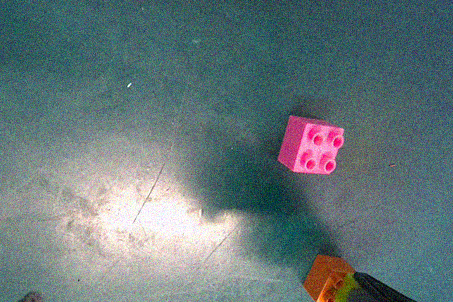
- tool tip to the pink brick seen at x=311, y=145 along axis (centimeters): 10.3
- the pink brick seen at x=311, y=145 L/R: right
